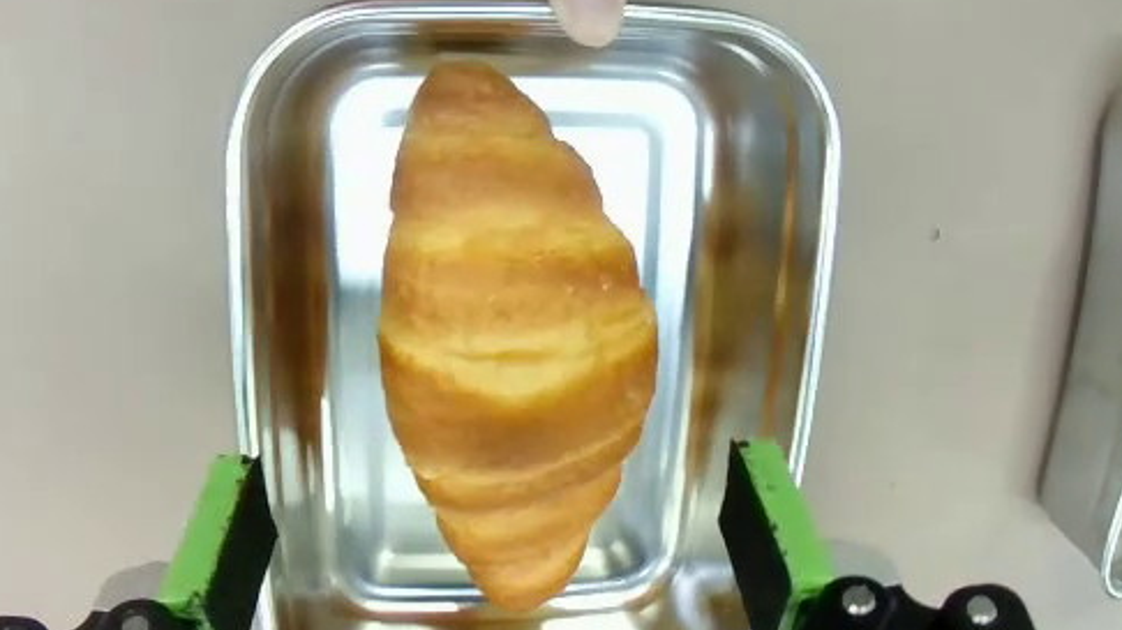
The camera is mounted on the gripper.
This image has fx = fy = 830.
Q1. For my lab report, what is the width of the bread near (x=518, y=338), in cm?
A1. 6.5 cm

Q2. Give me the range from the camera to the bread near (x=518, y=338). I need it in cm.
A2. 17.8 cm

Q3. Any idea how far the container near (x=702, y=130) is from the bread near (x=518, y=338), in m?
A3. 0.080 m

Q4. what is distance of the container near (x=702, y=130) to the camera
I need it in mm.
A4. 212 mm

